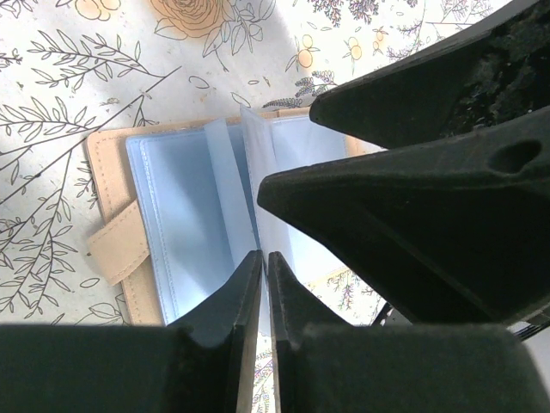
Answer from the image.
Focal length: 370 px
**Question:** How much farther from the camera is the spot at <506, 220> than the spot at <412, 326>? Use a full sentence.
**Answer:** Compared with the spot at <412, 326>, the spot at <506, 220> is farther from the lens by 0.056 m.

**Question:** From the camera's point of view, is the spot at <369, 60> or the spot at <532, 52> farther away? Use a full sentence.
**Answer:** Depth comparison of the spot at <532, 52> and the spot at <369, 60>: the farther is the spot at <369, 60>.

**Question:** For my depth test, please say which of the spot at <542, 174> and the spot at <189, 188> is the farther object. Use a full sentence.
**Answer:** Of the two, the spot at <542, 174> and the spot at <189, 188>, the farther is the spot at <189, 188>.

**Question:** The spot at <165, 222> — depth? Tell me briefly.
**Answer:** The spot at <165, 222> sits 0.165 m from the camera.

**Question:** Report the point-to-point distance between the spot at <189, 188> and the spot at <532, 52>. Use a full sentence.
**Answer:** The distance of the spot at <189, 188> from the spot at <532, 52> is about 0.140 m.

